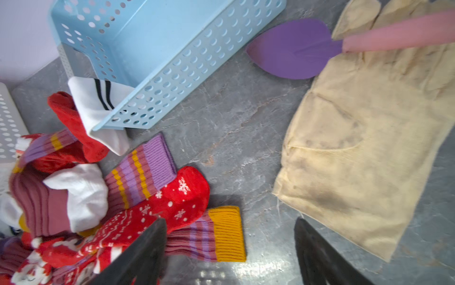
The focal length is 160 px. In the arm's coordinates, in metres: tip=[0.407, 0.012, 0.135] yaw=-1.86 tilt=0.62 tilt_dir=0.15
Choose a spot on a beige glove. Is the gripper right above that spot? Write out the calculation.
Beige glove: at (372, 124)
Going straight down, the gripper lands at: (256, 188)
Error right in the image ≈ 0.125 m
Error up in the image ≈ 0.072 m
Image right, in the arm's axes = (cos(yaw), sin(yaw)) = (cos(-1.86), sin(-1.86)) = (-0.285, -0.958)
Image up, in the arm's axes = (-sin(yaw), cos(yaw)) = (0.958, -0.285)
Move = error right × image right + error up × image up = 0.125 × (-0.285, -0.958) + 0.072 × (0.958, -0.285) = (0.033, -0.140) m
Goal = tip + move = (0.407, 0.012) + (0.033, -0.140) = (0.440, -0.128) m
Length of the move = √(0.033² + (-0.140)²) = 0.144 m
Lined up (within 0.02 m)? 0.144 ≥ 0.02, so no
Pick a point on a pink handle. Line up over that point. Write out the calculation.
Pink handle: at (398, 39)
Going straight down, the gripper lands at: (256, 188)
Error right in the image ≈ 0.140 m
Error up in the image ≈ 0.143 m
Image right, in the arm's axes = (cos(yaw), sin(yaw)) = (cos(-1.86), sin(-1.86)) = (-0.285, -0.958)
Image up, in the arm's axes = (-sin(yaw), cos(yaw)) = (0.958, -0.285)
Move = error right × image right + error up × image up = 0.140 × (-0.285, -0.958) + 0.143 × (0.958, -0.285) = (0.097, -0.175) m
Goal = tip + move = (0.407, 0.012) + (0.097, -0.175) = (0.504, -0.163) m
Length of the move = √(0.097² + (-0.175)²) = 0.200 m
Lined up before moving (within 0.02 m)? 0.200 ≥ 0.02, so no
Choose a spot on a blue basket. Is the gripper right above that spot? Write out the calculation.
Blue basket: at (155, 45)
Going straight down, the gripper lands at: (256, 188)
Error right in the image ≈ -0.165 m
Error up in the image ≈ 0.211 m
Image right, in the arm's axes = (cos(yaw), sin(yaw)) = (cos(-1.86), sin(-1.86)) = (-0.285, -0.958)
Image up, in the arm's axes = (-sin(yaw), cos(yaw)) = (0.958, -0.285)
Move = error right × image right + error up × image up = -0.165 × (-0.285, -0.958) + 0.211 × (0.958, -0.285) = (0.249, 0.098) m
Goal = tip + move = (0.407, 0.012) + (0.249, 0.098) = (0.656, 0.110) m
Length of the move = √(0.249² + 0.098²) = 0.268 m
Lined up (within 0.02 m)? 0.268 ≥ 0.02, so no
